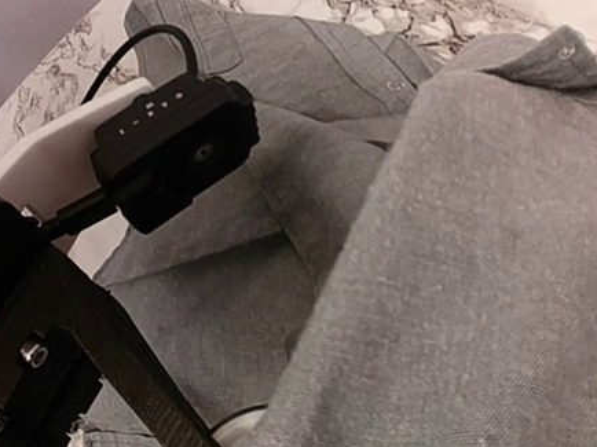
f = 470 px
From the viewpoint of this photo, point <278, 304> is 22.3 cm away.
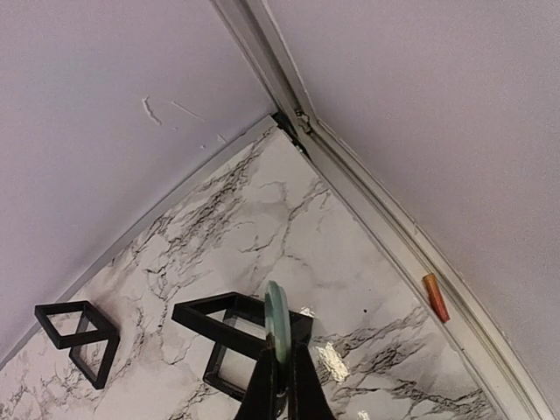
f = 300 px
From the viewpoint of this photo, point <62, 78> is 18.2 cm away.
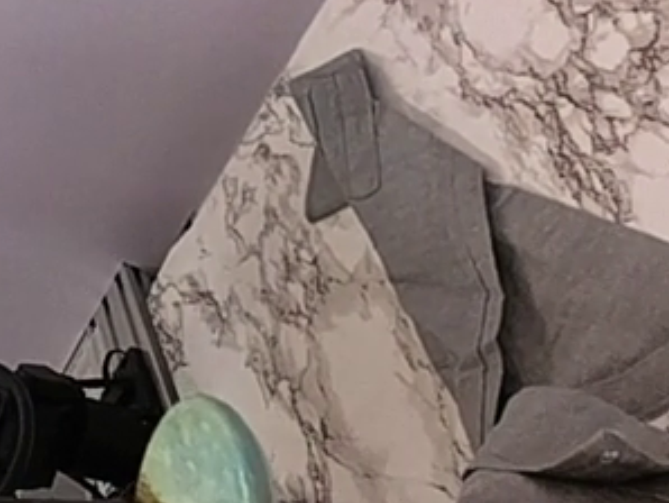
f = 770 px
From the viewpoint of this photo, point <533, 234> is 36.2 cm away.
